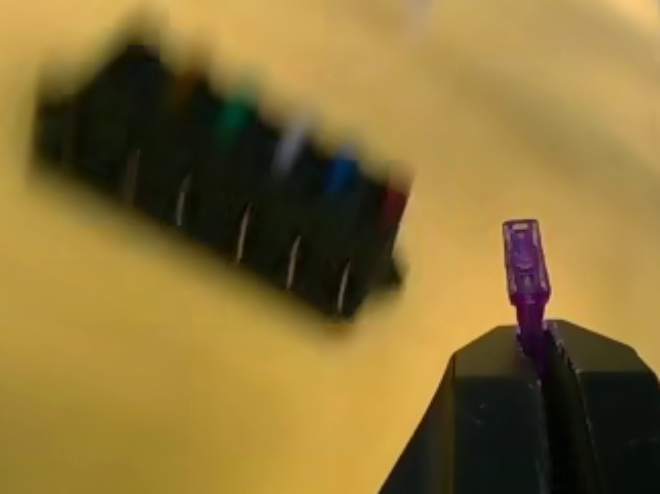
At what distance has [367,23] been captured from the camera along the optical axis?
0.343 metres

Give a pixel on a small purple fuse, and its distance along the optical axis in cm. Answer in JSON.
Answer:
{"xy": [527, 263], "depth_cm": 9.7}

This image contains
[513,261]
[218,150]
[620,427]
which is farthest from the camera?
[218,150]

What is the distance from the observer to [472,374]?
0.252 feet

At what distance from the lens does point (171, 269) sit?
216 mm

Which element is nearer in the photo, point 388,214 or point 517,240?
point 517,240

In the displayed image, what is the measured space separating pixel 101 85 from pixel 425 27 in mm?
192

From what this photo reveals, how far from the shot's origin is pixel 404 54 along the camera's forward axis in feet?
1.119

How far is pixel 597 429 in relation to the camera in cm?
6.7

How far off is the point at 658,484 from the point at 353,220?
0.151 metres

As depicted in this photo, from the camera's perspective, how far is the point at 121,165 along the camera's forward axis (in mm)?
208

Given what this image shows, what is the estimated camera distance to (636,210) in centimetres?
35.2

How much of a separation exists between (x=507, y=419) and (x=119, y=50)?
0.177 metres

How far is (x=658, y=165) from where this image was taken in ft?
1.299

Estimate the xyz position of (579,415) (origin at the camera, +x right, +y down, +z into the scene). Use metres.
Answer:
(0.022, 0.015, 0.070)

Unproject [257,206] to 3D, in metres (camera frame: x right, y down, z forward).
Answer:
(-0.017, -0.010, 0.207)

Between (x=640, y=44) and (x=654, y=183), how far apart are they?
0.170m

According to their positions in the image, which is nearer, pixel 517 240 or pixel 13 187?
pixel 517 240
